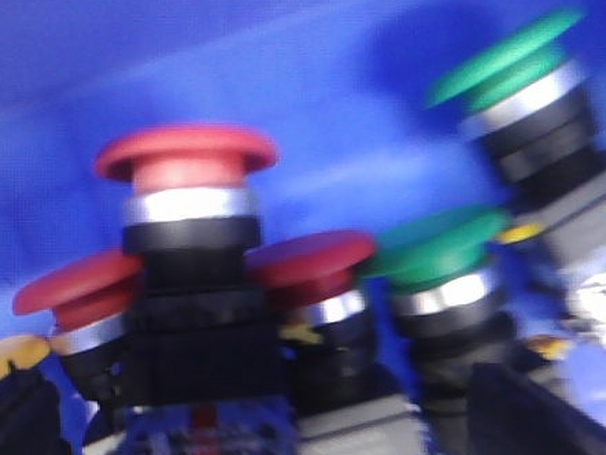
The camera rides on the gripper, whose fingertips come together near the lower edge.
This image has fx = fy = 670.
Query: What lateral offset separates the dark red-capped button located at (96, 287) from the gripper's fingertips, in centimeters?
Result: 3.1 centimeters left, more or less.
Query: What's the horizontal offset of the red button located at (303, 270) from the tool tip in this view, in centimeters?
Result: Looks like 1.1 centimeters right.
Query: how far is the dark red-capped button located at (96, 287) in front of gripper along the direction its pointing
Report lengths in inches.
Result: Around 1.2 inches to go.
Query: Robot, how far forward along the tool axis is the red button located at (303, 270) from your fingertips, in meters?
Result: 0.036 meters from the fingertips.
